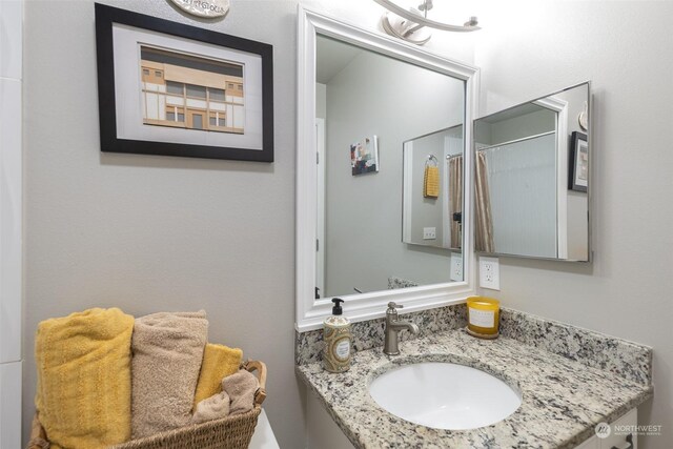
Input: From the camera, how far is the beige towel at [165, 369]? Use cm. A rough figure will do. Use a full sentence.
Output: The beige towel at [165, 369] is at a depth of 79cm.
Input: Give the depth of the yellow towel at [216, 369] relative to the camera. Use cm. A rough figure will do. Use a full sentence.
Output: The z-distance from the camera to the yellow towel at [216, 369] is 84cm.
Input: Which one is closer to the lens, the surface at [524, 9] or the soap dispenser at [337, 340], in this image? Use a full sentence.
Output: In this photo, of the surface at [524, 9] and the soap dispenser at [337, 340], the one closer to the camera is the soap dispenser at [337, 340].
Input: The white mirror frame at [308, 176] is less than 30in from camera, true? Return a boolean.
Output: False
